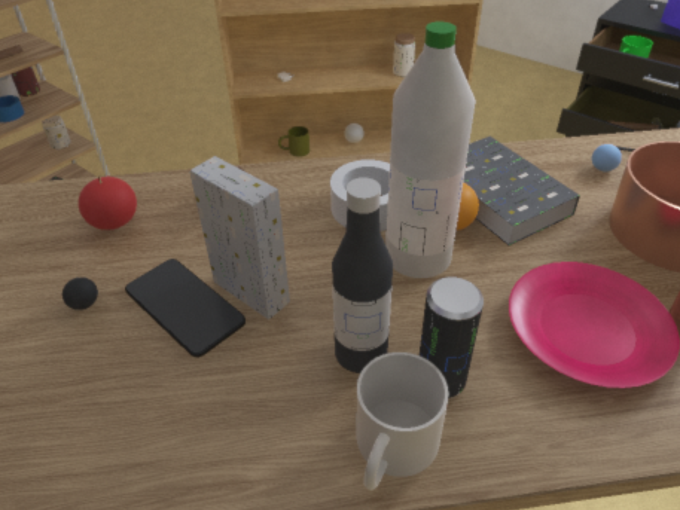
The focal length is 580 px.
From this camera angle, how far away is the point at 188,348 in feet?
2.159

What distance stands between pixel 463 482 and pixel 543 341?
19.4cm

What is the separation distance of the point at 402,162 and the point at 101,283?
414 mm

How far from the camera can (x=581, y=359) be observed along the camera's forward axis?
645mm

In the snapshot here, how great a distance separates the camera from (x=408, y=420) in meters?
0.594

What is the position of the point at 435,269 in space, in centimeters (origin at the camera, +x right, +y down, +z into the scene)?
(12.2, 1.7, 73.7)

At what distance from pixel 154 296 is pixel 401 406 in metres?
0.329

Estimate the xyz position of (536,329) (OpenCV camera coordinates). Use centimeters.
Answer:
(22.6, 8.4, 67.0)

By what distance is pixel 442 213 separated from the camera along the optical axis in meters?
0.673

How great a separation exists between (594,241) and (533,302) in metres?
0.165

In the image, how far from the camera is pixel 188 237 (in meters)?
0.807

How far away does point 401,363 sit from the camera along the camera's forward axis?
568 mm

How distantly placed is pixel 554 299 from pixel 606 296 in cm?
6.3

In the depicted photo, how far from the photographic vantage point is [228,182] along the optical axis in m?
0.606

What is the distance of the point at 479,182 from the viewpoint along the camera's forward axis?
2.727 feet

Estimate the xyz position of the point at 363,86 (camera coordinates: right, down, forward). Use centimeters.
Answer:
(7.4, -52.0, 174.8)

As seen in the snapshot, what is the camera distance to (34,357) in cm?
66.2
